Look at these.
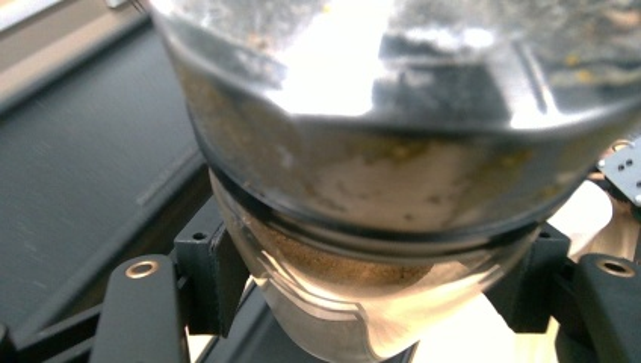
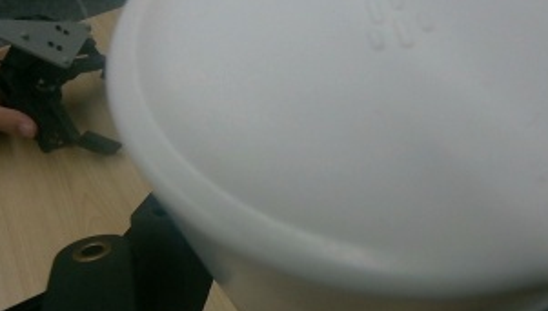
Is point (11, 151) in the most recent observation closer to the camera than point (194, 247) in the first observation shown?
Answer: No
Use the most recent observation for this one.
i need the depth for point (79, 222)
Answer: About 407 mm
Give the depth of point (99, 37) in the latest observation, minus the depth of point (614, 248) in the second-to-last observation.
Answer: 156 mm
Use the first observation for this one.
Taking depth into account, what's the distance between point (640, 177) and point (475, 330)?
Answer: About 252 mm
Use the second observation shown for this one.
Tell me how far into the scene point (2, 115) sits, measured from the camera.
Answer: About 391 mm
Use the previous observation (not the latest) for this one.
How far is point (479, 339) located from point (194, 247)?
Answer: About 381 mm
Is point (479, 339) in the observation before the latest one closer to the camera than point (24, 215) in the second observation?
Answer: Yes
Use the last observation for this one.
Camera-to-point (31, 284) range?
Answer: About 376 mm
